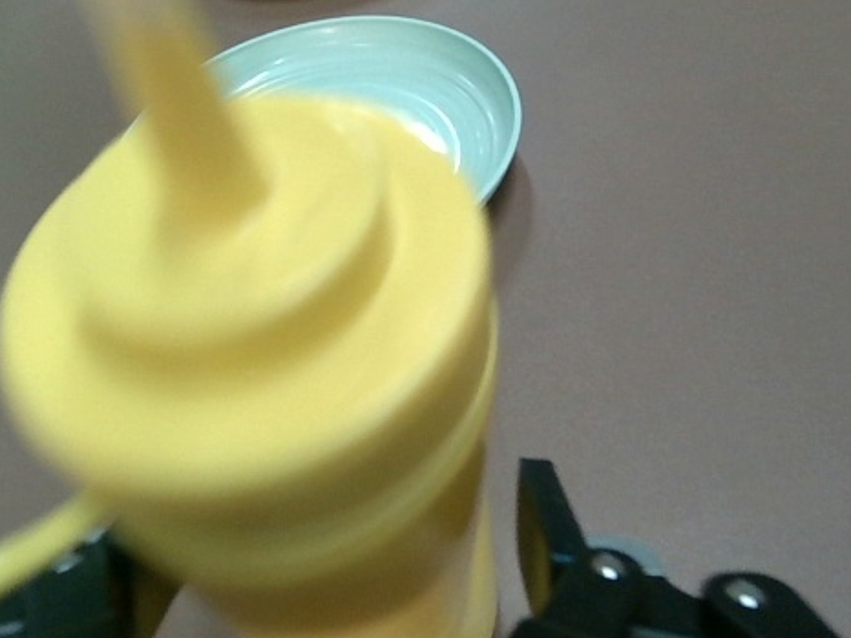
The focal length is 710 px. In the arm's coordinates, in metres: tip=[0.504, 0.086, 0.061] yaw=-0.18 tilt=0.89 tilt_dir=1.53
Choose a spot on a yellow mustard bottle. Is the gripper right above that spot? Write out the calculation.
Yellow mustard bottle: at (245, 326)
Going straight down, the gripper lands at: (363, 487)
Gap right in the picture ≈ 0.008 m, after correcting for the viewing angle (in raw pixels, the point is left of the landing spot)
Gap up in the picture ≈ -0.022 m, after correcting for the viewing angle (in raw pixels, the point is above the landing spot)
Picture right, in the arm's axes = (cos(yaw), sin(yaw)) = (cos(-0.18), sin(-0.18)) = (0.984, -0.179)
Picture up, in the arm's axes = (-sin(yaw), cos(yaw)) = (0.179, 0.984)
Move = gap right · picture right + gap up · picture up = 0.008 · (0.984, -0.179) + (-0.022) · (0.179, 0.984) = (0.004, -0.023) m
Goal = tip + move = (0.504, 0.086) + (0.004, -0.023) = (0.508, 0.063) m
Distance to move = √(0.004² + (-0.023)²) = 0.023 m
Lined up (within 0.02 m)? 0.023 ≥ 0.02, so no
